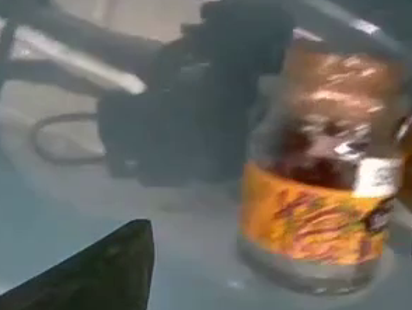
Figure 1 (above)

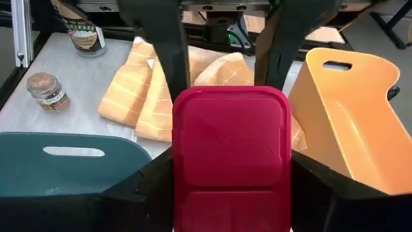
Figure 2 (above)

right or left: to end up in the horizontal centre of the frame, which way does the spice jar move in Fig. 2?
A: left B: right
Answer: B
